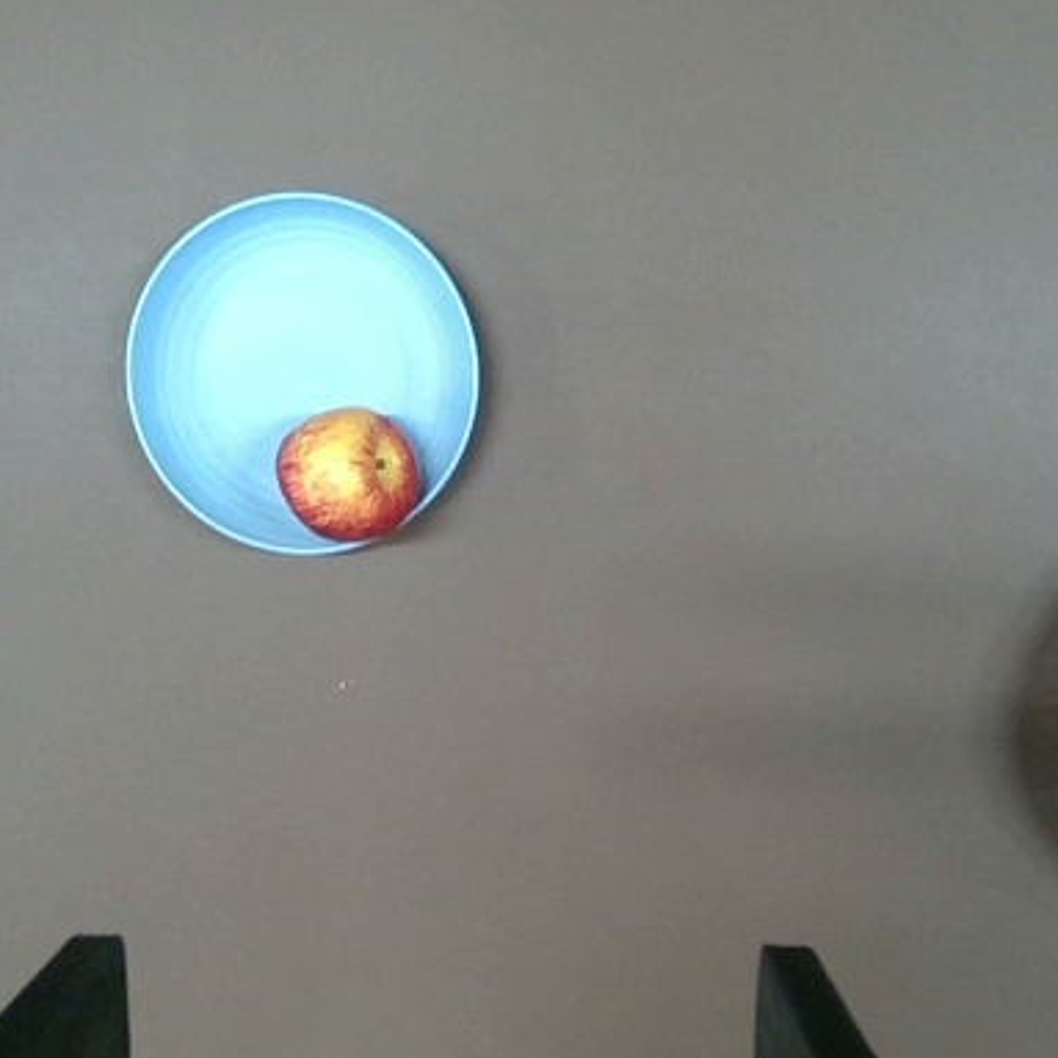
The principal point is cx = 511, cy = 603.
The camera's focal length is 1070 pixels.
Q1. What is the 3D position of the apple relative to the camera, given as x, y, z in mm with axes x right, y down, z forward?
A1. -87, -69, 572

